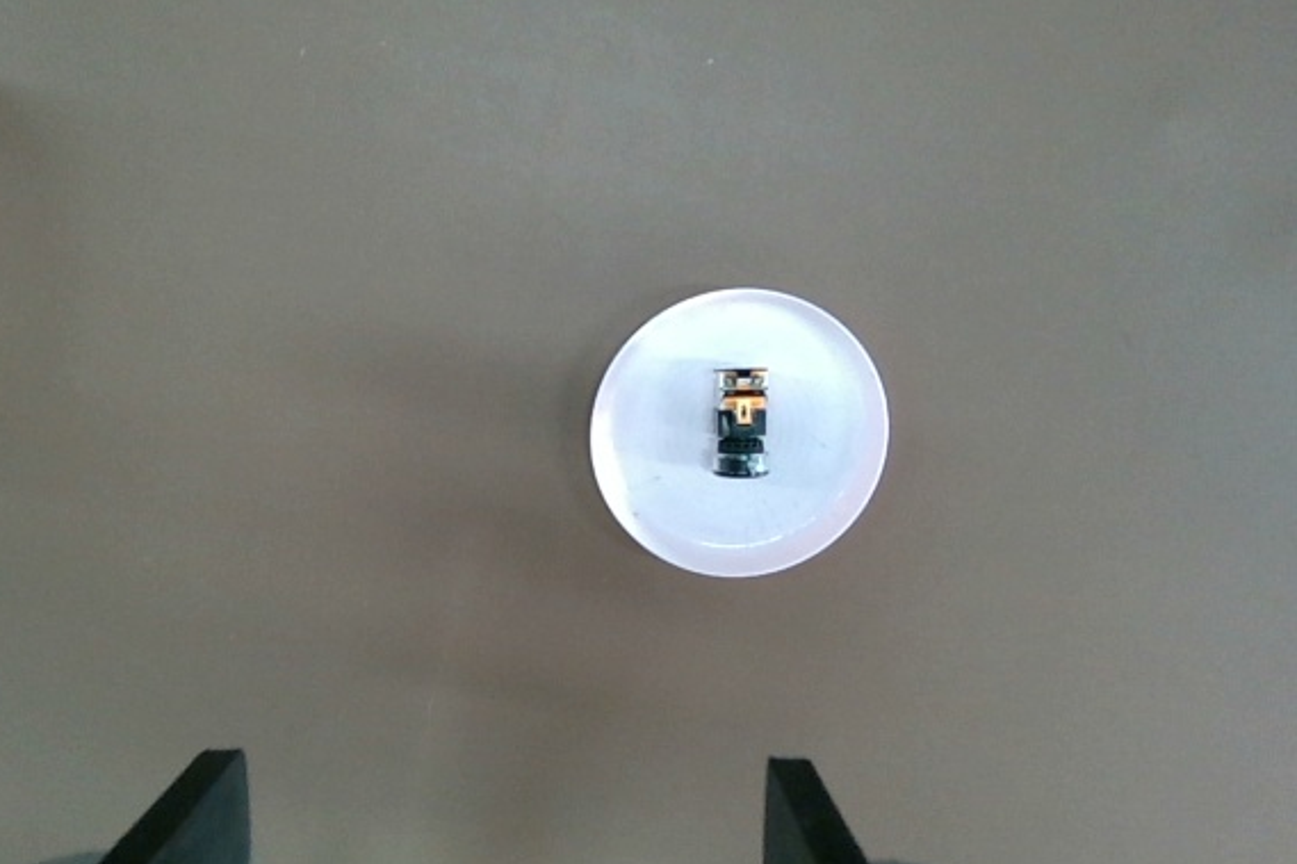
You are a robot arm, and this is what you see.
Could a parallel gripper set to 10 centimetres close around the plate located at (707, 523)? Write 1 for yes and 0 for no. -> 0
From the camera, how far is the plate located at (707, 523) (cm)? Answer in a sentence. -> The plate located at (707, 523) has a depth from the camera of 58.2 centimetres.
